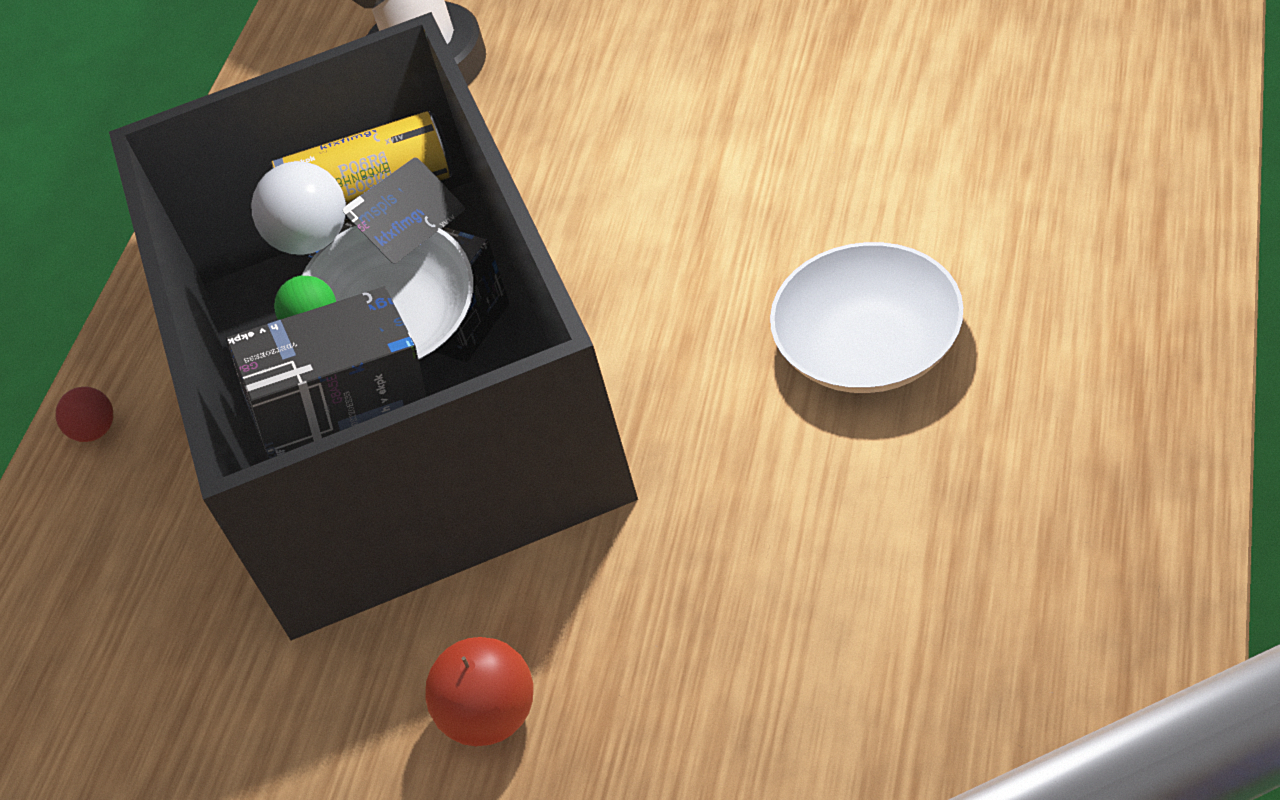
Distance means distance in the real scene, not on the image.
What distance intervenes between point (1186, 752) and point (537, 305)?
68.9 centimetres

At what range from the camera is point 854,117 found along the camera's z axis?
144.5 cm

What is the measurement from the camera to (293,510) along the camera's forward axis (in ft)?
3.677

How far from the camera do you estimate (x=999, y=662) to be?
111.3cm

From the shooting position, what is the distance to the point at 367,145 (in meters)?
1.330

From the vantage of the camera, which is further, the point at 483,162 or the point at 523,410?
the point at 483,162

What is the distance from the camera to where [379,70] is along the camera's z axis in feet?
4.457

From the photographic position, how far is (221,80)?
1.617 meters

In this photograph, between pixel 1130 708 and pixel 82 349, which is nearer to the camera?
pixel 1130 708

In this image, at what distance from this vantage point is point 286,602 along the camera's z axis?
118.4 centimetres

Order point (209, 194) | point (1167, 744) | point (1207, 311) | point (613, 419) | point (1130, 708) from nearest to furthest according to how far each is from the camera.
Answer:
point (1167, 744) < point (1130, 708) < point (613, 419) < point (1207, 311) < point (209, 194)

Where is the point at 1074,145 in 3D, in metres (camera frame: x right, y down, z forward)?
(0.342, -0.200, 1.384)

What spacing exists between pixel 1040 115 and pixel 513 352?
465mm

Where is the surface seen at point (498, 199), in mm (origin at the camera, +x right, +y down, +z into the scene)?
(-102, -145, 1273)

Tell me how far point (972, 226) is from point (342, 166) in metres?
0.482

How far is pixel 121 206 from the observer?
9.452 feet

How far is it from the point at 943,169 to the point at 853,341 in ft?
0.625
